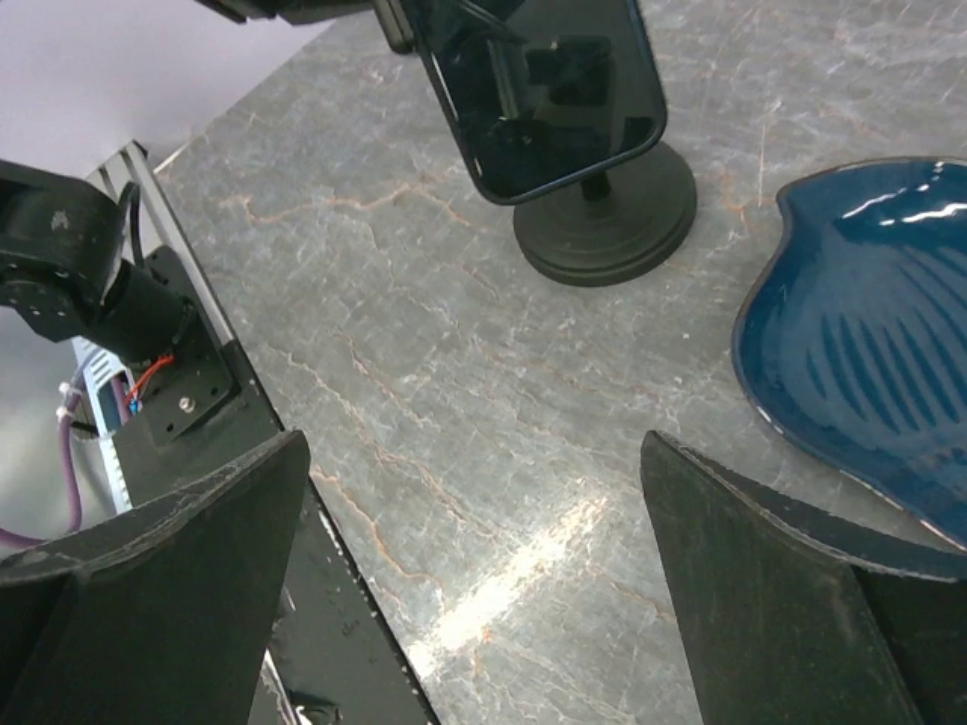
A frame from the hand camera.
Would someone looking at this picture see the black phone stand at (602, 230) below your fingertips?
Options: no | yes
no
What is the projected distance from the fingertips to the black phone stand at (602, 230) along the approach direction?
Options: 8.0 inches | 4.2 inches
8.0 inches
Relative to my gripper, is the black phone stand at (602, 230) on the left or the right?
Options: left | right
right
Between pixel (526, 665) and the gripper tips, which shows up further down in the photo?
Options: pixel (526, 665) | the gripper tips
pixel (526, 665)
